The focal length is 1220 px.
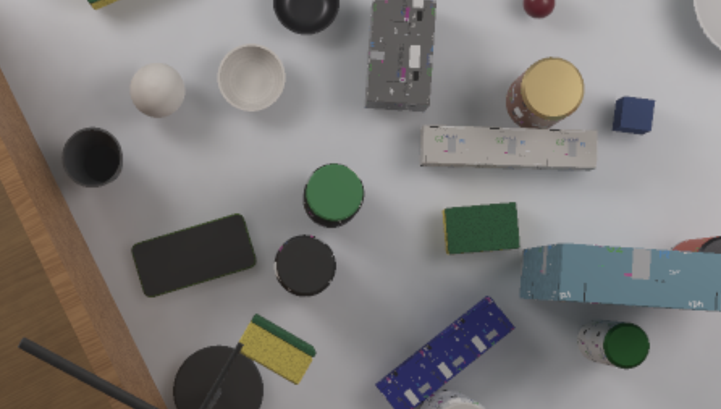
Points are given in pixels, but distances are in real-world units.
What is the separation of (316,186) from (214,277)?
200 millimetres

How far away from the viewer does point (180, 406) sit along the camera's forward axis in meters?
1.480

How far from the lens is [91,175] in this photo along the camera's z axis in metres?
1.503

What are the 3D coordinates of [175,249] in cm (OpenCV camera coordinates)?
(-22.9, 5.6, 149.8)

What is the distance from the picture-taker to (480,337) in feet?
4.874

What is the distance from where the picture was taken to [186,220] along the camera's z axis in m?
1.510

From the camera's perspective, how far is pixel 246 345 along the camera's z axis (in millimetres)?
1087

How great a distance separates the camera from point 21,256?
2.387 m

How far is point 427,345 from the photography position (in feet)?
4.895

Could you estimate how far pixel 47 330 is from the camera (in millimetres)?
2380

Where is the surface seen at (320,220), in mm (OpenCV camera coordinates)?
(-46, 19, 1412)

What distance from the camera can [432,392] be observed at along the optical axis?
58.18 inches

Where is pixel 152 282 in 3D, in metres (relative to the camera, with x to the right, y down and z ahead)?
(-0.257, 0.096, 1.494)
